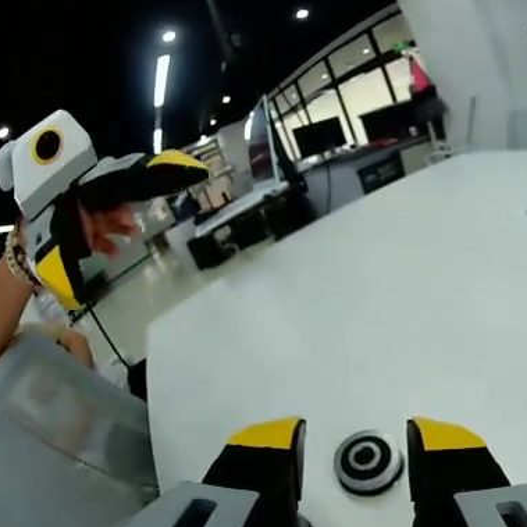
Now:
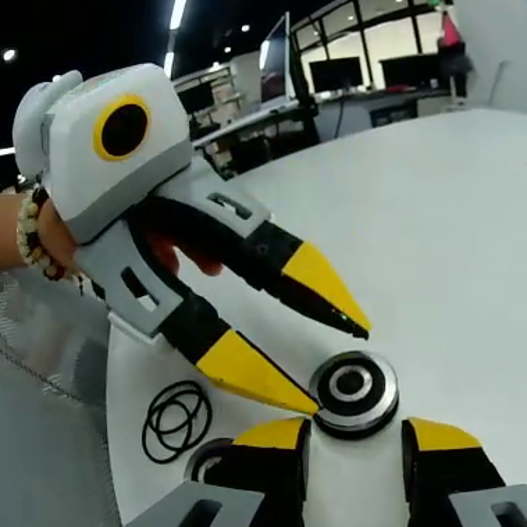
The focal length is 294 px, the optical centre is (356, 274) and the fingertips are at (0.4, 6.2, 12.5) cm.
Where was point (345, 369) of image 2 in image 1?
[360, 445]
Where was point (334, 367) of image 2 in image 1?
[351, 445]
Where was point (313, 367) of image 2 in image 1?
[335, 447]
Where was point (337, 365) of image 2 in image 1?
[353, 443]
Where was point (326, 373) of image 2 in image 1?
[345, 450]
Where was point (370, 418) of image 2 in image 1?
[382, 479]
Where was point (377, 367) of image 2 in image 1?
[384, 443]
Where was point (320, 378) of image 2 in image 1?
[341, 454]
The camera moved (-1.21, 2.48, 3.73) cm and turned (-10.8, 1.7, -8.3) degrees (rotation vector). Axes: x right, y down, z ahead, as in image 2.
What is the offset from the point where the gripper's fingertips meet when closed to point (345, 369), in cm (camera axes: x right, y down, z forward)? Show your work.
Same point in image 1: (360, 445)
Lens distortion: too large to triangulate
Depth by eye ~ 13.3 cm
Right of the camera = (x - centre x) * depth / focal length = (345 - 356) * 13.3 / 294 = -0.5 cm
Down from the camera = (y - centre y) * depth / focal length = (369 - 274) * 13.3 / 294 = 4.3 cm
From the fingertips = (right, down, depth) - fingertips = (-0.5, 4.3, 13.3) - (0.4, 6.2, 12.5) = (-0.9, -1.9, 0.8) cm
Would closing now pinch that exact spot? maybe
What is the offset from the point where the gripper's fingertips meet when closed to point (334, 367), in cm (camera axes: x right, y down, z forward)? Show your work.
Same point in image 1: (351, 445)
Lens distortion: too large to triangulate
Depth by eye ~ 13.4 cm
Right of the camera ~ -1.0 cm
Down from the camera ~ 4.4 cm
From the fingertips = (right, down, depth) - fingertips = (-1.0, 4.4, 13.4) - (0.4, 6.2, 12.5) = (-1.4, -1.8, 0.9) cm
Would closing now pinch that exact spot? maybe
